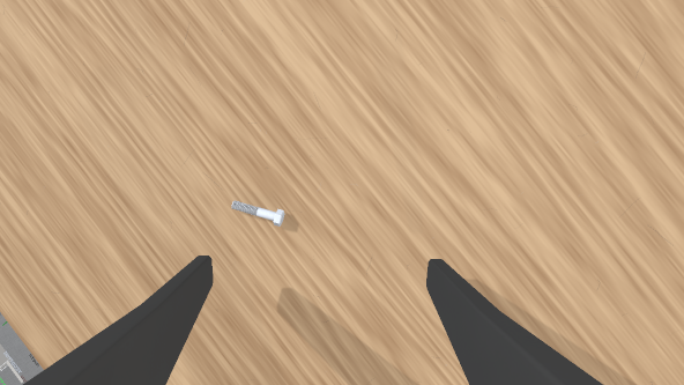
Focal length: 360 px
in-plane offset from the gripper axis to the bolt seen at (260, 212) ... left: 3.1cm; up: 2.1cm
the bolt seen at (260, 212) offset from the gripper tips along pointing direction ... 2.5cm
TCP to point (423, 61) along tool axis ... 3.6cm
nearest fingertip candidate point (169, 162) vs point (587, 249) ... point (169, 162)
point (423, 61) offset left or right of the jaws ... right: 5.2cm
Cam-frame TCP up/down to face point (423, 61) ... up
